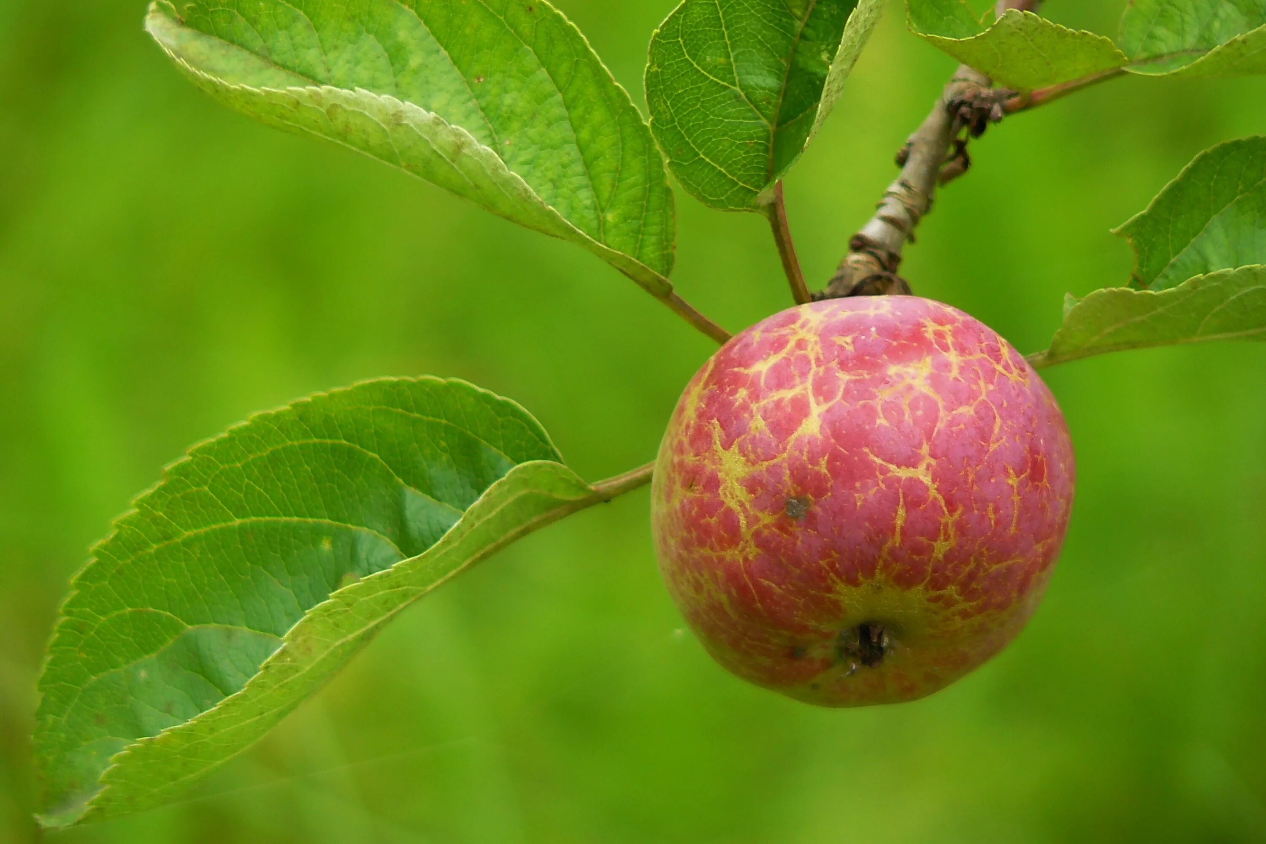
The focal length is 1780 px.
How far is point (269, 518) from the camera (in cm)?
27.2
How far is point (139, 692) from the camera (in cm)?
27.0
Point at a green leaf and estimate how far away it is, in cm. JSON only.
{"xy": [274, 576], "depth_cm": 27.2}
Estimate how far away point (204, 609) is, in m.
0.272
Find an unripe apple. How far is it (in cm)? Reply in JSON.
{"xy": [861, 497], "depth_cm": 23.2}
